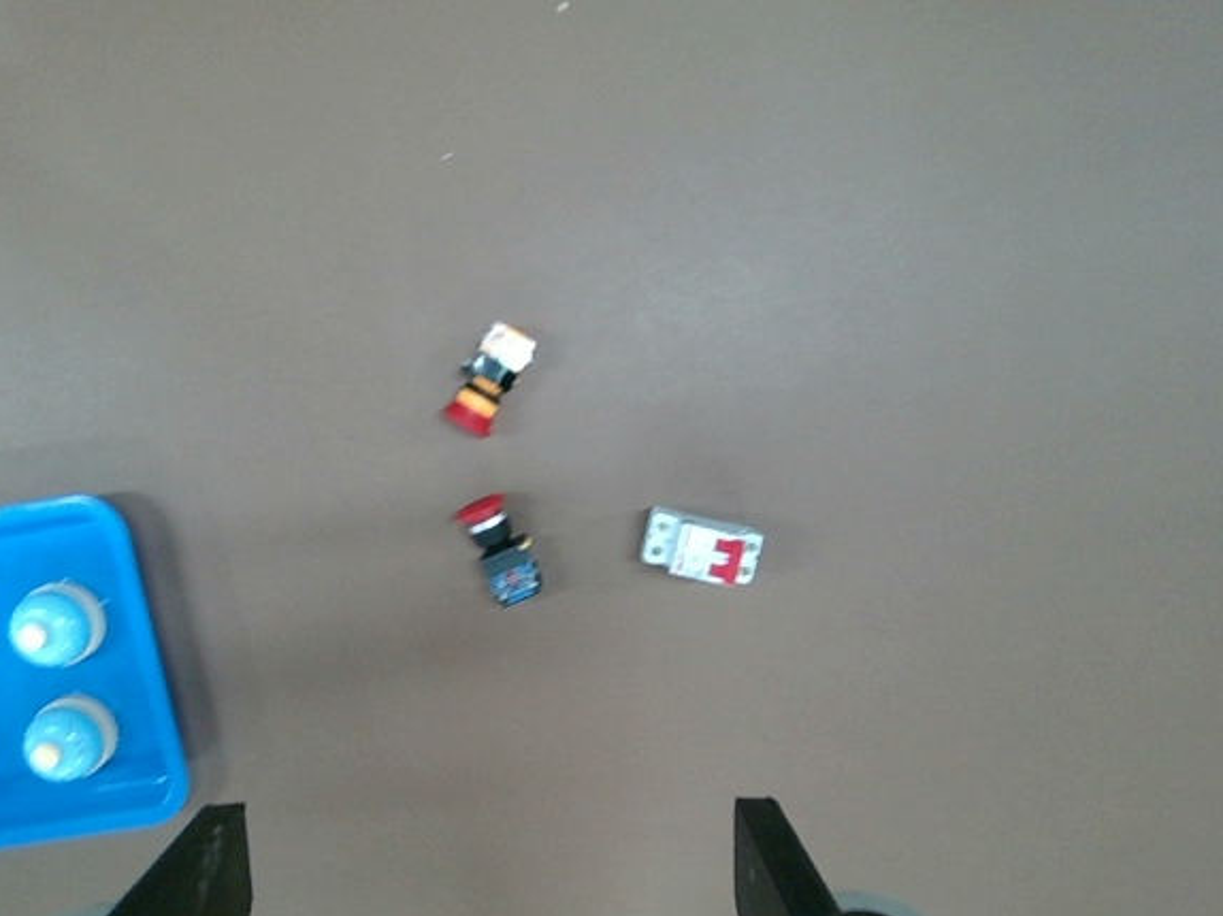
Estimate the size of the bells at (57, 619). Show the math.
Real size ≈ 6.4 cm
Opposite edges: (57, 582), (57, 667)
Size in pixels = 667 − 582 = 85 px
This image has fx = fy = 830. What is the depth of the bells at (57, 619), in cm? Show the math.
Distance = focal length × real size / size in pixels = 830 × 6.4 / 85 = 62.5 cm
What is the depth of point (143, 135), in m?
0.59
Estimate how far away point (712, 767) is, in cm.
64.8
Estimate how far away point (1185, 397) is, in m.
0.59
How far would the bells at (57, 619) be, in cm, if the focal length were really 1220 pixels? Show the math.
Distance = focal length × real size / size in pixels = 1220 × 6.4 / 85 = 91.9 cm
